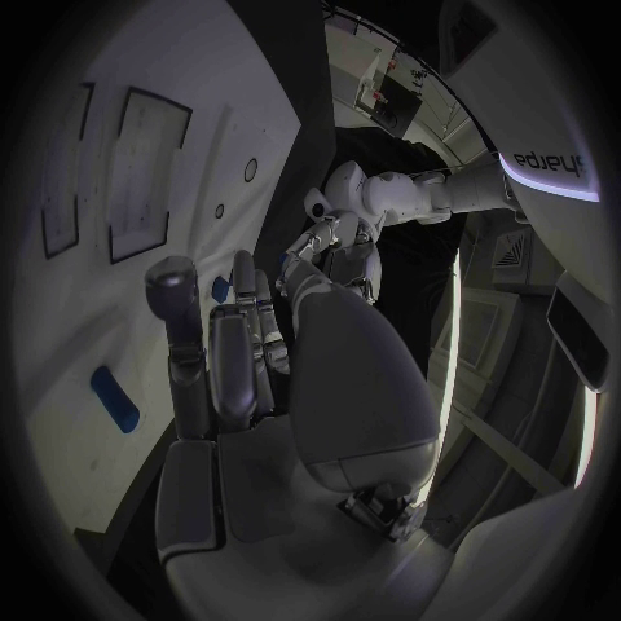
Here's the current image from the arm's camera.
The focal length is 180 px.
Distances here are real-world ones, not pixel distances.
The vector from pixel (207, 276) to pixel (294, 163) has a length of 0.223 m.
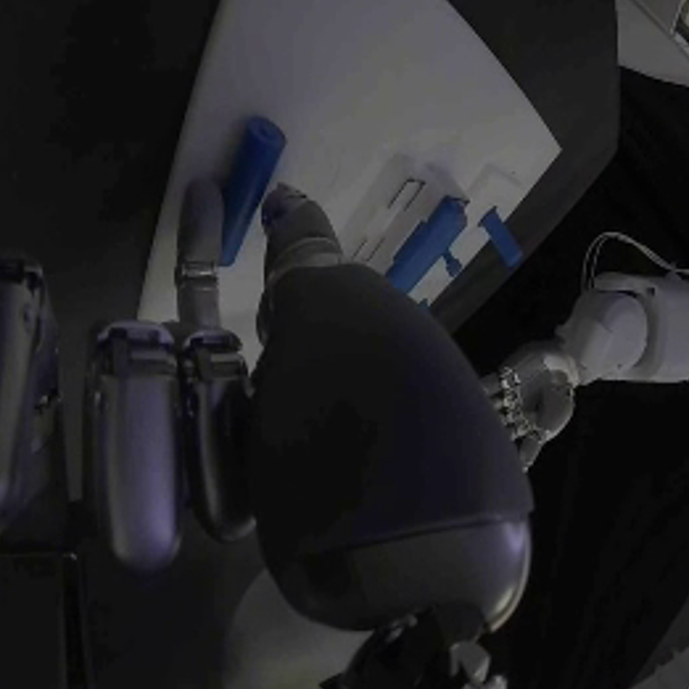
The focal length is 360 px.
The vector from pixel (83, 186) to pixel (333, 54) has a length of 0.096 m.
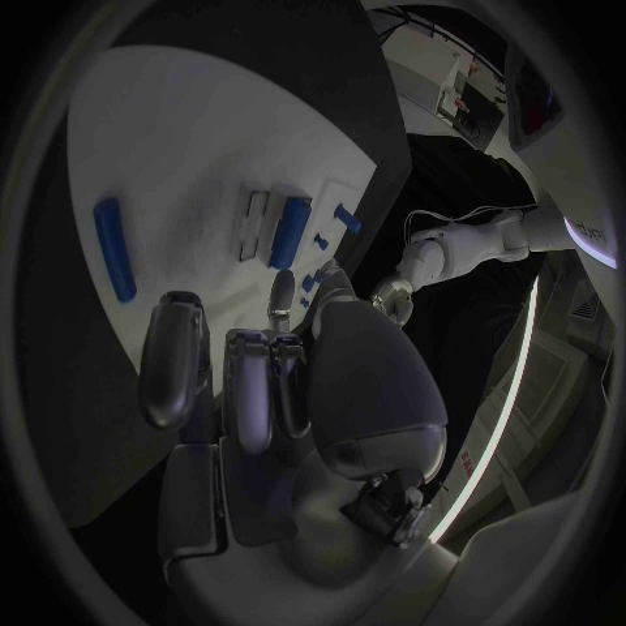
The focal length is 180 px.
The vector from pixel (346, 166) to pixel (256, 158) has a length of 0.153 m.
